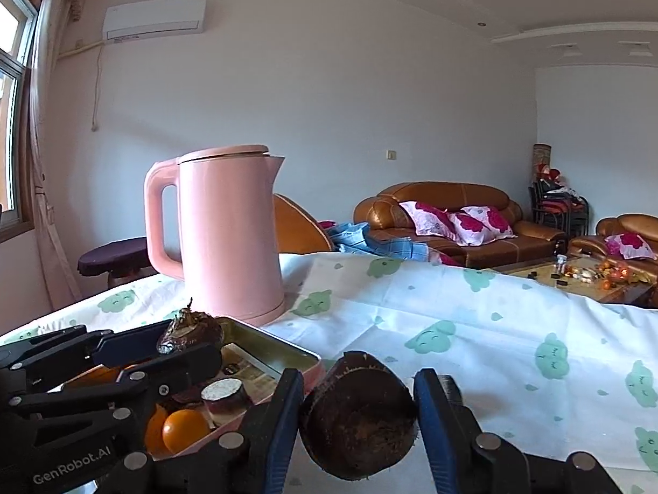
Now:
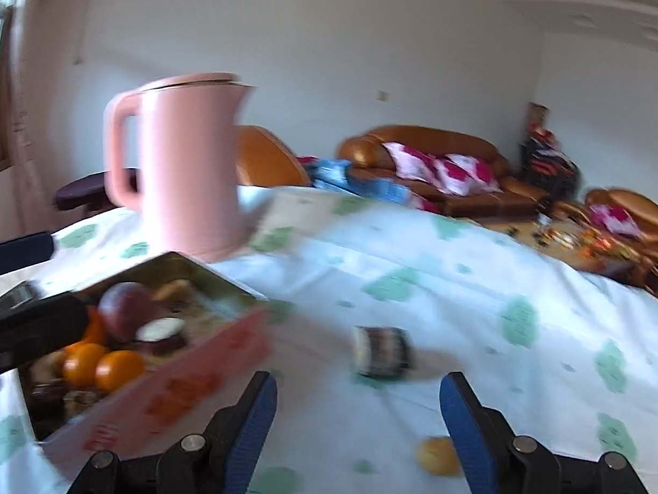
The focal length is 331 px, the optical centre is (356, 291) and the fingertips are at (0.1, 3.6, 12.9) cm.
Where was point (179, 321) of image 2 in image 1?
[236, 381]
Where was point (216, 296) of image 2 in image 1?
[268, 358]
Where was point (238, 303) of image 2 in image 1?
[291, 363]
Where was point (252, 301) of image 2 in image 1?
[305, 360]
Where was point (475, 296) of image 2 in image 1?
[510, 340]
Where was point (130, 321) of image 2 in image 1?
[189, 382]
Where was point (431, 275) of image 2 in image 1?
[466, 325]
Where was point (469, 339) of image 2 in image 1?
[509, 379]
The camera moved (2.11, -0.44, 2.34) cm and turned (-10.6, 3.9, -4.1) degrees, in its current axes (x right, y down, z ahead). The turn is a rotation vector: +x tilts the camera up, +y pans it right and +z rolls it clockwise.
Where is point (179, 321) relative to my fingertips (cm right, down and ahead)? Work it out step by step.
In image 1: (236, 381)
Lens distortion: too large to triangulate
Depth by eye ≈ 22.1 cm
Right of the camera ≈ -13.3 cm
Down from the camera ≈ 2.2 cm
From the fingertips = (right, down, depth) − fingertips = (-13.3, 2.2, 22.1) − (0.1, 3.6, 12.9) = (-13.4, -1.4, 9.2) cm
Between the fingers? no
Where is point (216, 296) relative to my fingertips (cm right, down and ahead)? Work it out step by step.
In image 1: (268, 358)
Lens distortion: too large to triangulate
Depth by eye ≈ 29.0 cm
Right of the camera ≈ -13.2 cm
Down from the camera ≈ 0.4 cm
From the fingertips = (right, down, depth) − fingertips = (-13.2, 0.4, 29.0) − (0.1, 3.6, 12.9) = (-13.3, -3.2, 16.1) cm
Between the fingers? no
